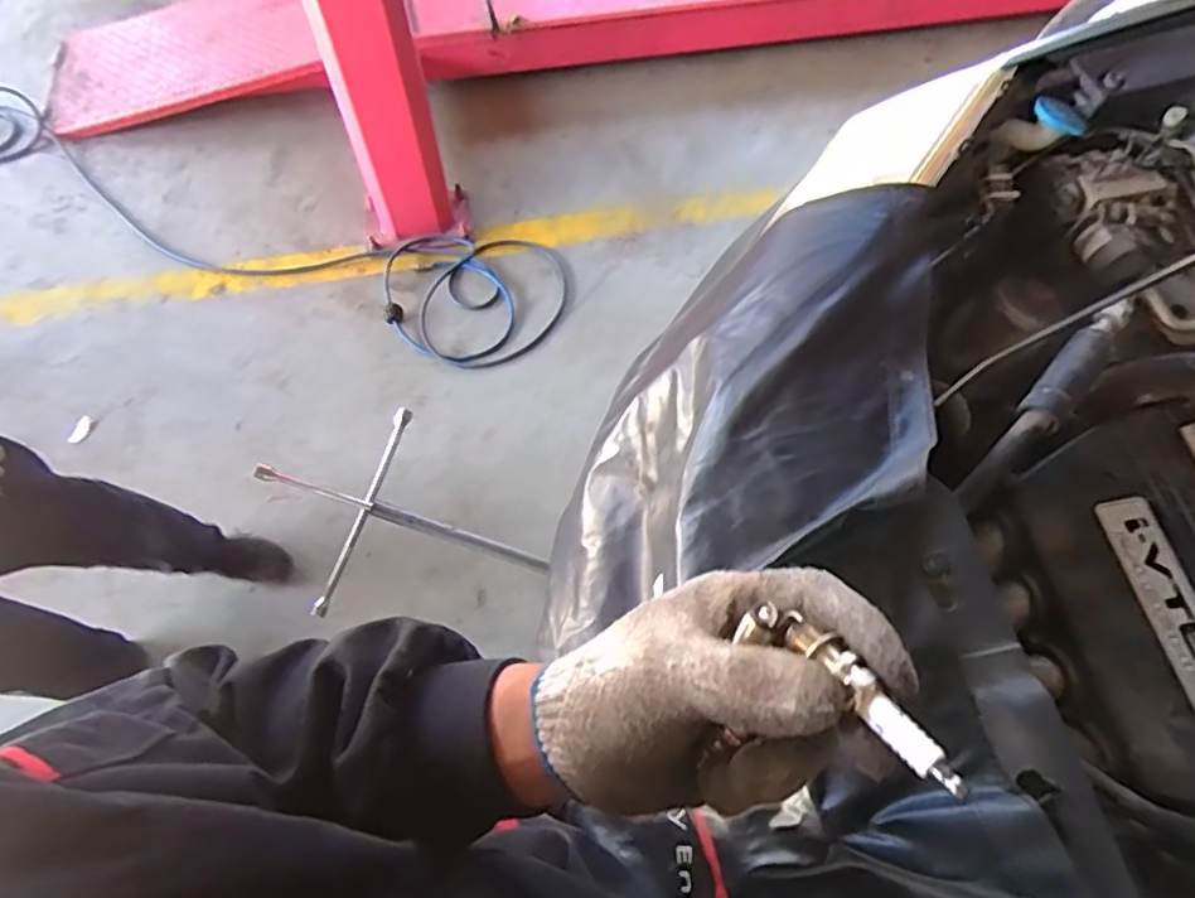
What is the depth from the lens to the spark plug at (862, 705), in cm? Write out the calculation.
Edges: (738, 623), (969, 792)
Real size parallel to the image plane: about 9.6 cm
Size in pixels = sqrt((969 - 738)^2 + (792 - 623)^2) = 286 px
Focal length: about 720 px
Depth = focal length * real size / size in pixels = 720 * 9.6 / 286 = 24.2 cm
